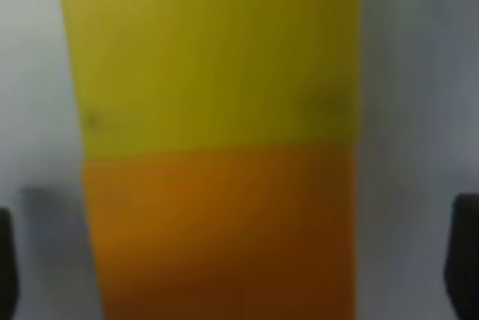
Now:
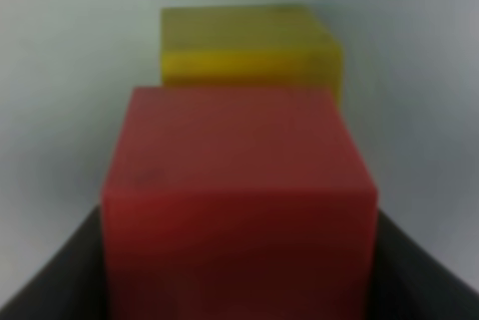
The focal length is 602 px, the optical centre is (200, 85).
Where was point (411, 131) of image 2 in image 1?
[474, 49]
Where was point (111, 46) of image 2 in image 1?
out of view
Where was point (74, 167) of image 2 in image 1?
out of view
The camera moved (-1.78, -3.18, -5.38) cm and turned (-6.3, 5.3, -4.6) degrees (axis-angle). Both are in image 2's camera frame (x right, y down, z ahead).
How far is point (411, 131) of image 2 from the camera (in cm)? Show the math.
Match in image 1: (474, 49)
Lens distortion: small
With the camera's turn undone = (474, 49) rotated by (6.3, -5.3, 4.6) degrees = (416, 4)
Disparity in y = 4 - 131 = -127 px
Pixels from centre = 4 - 85 = -81 px
Depth = (focal length · move down - pixels from centre · move ahead) / disparity = (602 · (-3.18) - (-81) · (-5.38)) / (-127) = (-1914.36 - 435.78) / (-127) = -2350.14 / (-127) = 18.5 cm
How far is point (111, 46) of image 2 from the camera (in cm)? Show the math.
Match in image 1: out of view, so can't triangulate
Depth by eye ≈ 17.0 cm
